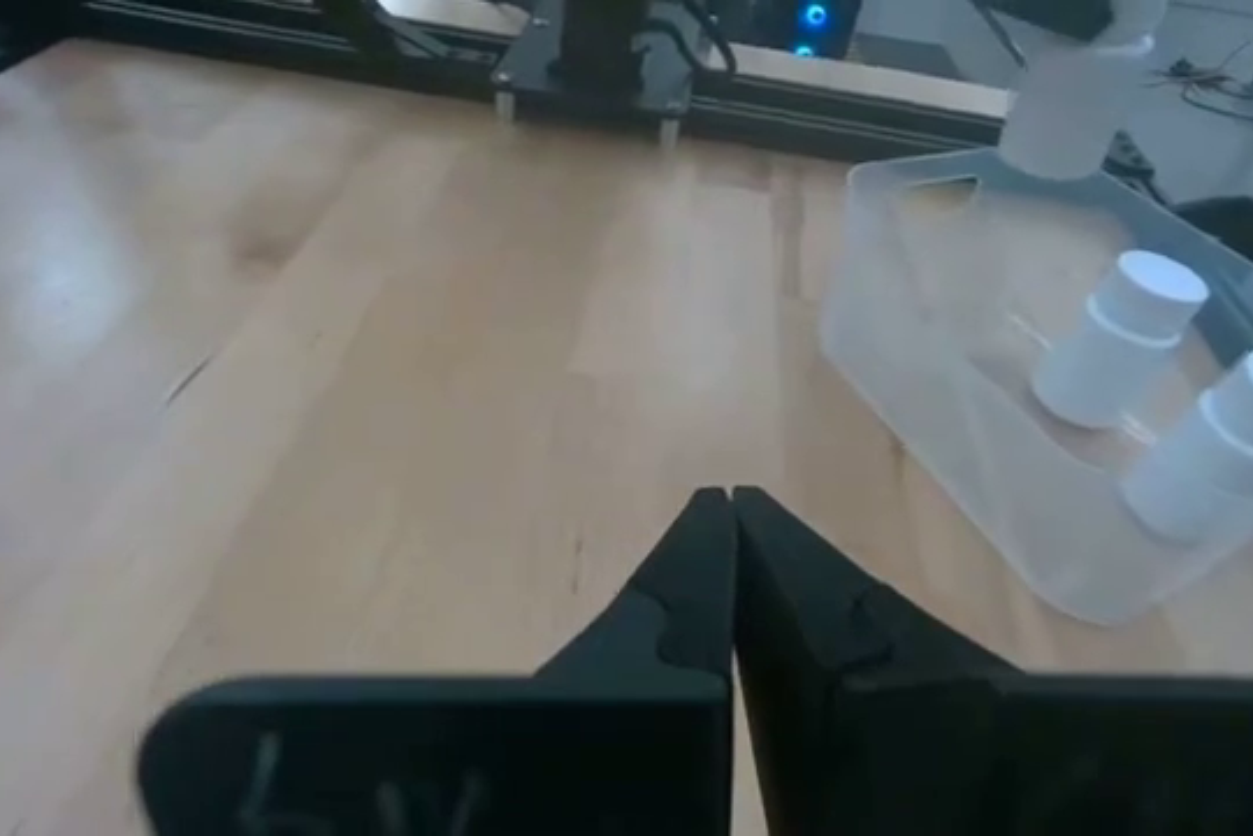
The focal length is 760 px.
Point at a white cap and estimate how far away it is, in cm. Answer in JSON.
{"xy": [1152, 291], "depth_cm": 29.5}
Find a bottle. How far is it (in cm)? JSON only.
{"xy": [1101, 363], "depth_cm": 32.0}
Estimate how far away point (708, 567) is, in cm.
8.1
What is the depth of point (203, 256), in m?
0.354
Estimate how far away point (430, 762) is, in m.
0.036
